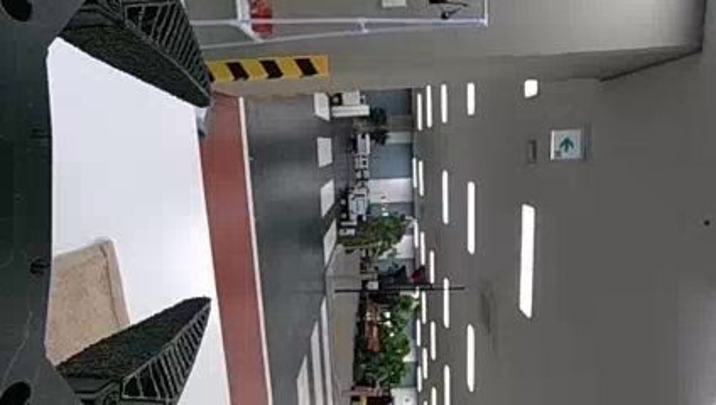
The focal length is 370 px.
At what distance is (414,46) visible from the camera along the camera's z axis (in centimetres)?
189.5

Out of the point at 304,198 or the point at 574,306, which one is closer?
the point at 574,306

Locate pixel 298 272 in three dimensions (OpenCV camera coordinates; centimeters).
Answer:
(-78.7, 93.7, 478.8)

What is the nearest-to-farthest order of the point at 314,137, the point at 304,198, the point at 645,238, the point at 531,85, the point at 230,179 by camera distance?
the point at 645,238 < the point at 230,179 < the point at 531,85 < the point at 304,198 < the point at 314,137

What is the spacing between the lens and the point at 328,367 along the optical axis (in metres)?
6.398

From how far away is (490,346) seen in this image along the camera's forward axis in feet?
18.531

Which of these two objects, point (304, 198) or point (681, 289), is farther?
point (304, 198)

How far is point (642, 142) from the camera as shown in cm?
225.4

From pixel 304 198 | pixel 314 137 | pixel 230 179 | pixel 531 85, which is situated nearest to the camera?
pixel 230 179

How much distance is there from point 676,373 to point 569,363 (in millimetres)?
1267

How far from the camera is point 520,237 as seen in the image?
169.89 inches

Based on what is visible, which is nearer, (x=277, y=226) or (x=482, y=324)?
(x=277, y=226)

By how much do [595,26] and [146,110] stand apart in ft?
7.151

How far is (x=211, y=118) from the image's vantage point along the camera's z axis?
2482mm

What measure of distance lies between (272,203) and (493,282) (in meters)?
3.515

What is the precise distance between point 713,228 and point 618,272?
0.817 metres

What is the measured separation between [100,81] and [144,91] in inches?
2.37

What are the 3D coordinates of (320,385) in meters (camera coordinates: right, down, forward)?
(-0.596, 2.886, 5.681)

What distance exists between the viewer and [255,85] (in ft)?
7.487

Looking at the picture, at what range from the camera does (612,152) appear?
8.366 ft

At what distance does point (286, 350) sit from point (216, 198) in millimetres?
2249

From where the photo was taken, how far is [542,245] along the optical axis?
370.1 centimetres

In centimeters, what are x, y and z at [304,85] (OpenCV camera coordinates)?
(-34.4, -74.6, 235.2)
